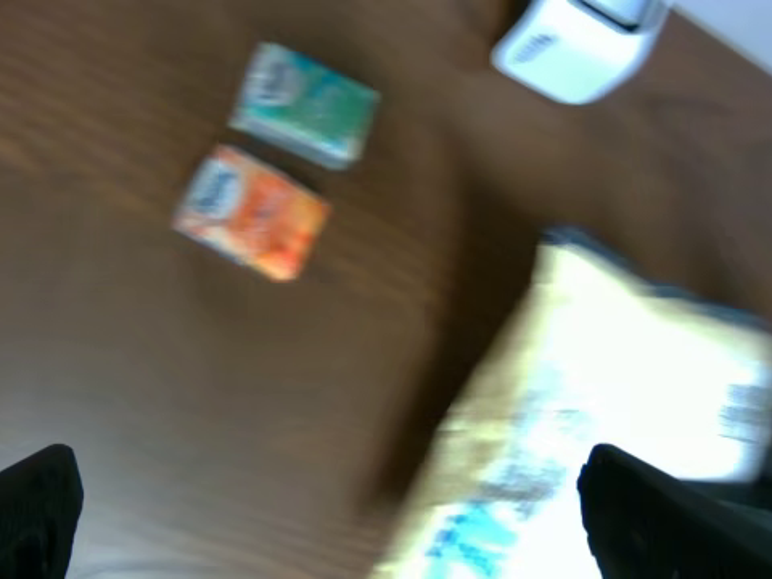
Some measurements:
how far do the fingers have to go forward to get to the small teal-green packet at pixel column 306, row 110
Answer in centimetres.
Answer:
Roughly 26cm
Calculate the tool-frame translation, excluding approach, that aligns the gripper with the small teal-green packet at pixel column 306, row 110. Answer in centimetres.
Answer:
1cm left, 3cm up
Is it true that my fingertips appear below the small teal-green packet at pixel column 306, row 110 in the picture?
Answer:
Yes
